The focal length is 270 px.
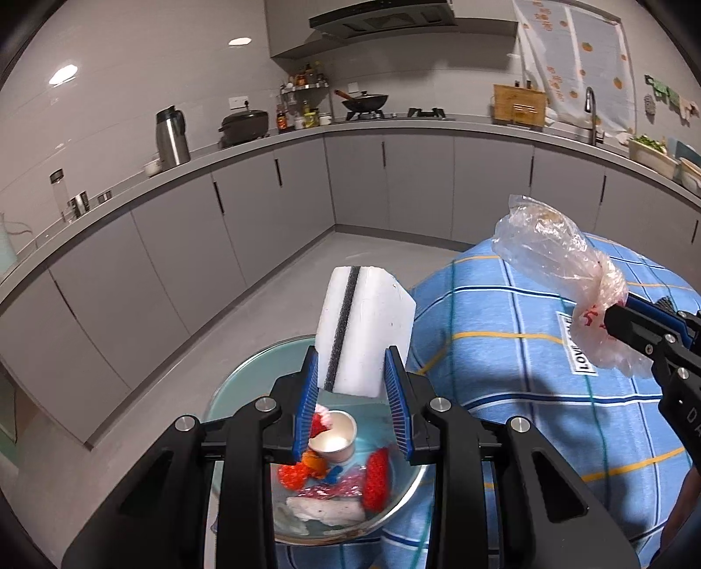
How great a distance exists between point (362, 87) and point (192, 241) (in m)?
1.711

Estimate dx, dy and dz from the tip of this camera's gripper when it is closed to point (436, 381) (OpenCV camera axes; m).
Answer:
(0.093, 0.067, 0.144)

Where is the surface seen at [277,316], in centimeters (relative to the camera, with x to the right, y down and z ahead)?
(-35.4, 13.8, 126.9)

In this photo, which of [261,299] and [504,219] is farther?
[261,299]

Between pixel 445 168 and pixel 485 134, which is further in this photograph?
pixel 445 168

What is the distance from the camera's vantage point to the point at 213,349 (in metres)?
1.113

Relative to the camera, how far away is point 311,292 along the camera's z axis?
55.23 inches

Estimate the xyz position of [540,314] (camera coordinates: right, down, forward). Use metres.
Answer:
(0.223, 0.031, 0.262)

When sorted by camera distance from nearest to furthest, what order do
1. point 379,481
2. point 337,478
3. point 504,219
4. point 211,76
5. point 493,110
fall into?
point 504,219 → point 379,481 → point 337,478 → point 211,76 → point 493,110

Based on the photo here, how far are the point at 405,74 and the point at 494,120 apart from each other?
0.721 meters

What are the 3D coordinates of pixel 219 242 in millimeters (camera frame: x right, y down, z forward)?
(-596, -206, 1115)

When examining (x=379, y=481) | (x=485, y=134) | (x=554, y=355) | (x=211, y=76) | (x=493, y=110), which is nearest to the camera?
(x=554, y=355)

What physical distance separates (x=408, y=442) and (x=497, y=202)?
1.494 metres

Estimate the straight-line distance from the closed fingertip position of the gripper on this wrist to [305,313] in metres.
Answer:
1.163

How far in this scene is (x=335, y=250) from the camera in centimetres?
174.2

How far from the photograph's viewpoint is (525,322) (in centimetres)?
25.5

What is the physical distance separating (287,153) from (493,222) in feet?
3.926

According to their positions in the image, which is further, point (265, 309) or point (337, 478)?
point (265, 309)

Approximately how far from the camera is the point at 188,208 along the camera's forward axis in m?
0.923

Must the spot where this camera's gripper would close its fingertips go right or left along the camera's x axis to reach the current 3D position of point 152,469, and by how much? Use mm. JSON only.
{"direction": "left", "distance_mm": 52}

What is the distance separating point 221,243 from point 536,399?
124.5 centimetres

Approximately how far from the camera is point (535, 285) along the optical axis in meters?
0.305

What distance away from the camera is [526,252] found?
129mm

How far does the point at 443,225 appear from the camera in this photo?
1503 mm

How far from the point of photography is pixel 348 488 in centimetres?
31.4

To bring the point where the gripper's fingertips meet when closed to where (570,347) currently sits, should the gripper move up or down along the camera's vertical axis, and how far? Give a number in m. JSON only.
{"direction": "down", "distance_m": 0.030}

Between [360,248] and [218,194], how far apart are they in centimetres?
95.0
